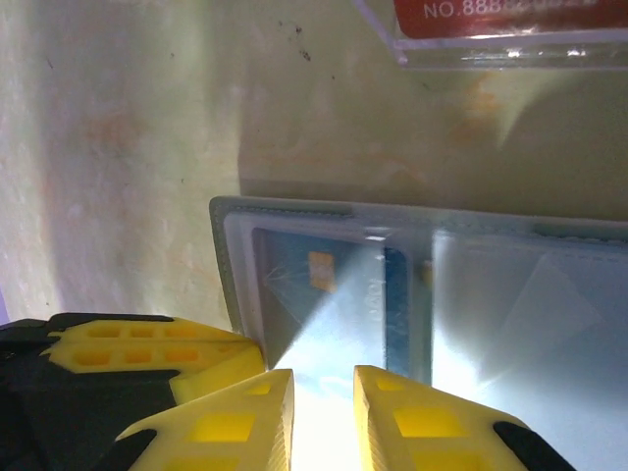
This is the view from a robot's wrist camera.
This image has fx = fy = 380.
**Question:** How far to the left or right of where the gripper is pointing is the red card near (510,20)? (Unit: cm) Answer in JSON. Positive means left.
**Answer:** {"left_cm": -3.1}

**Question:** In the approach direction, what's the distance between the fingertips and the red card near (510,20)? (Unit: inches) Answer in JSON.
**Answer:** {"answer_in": 0.2}

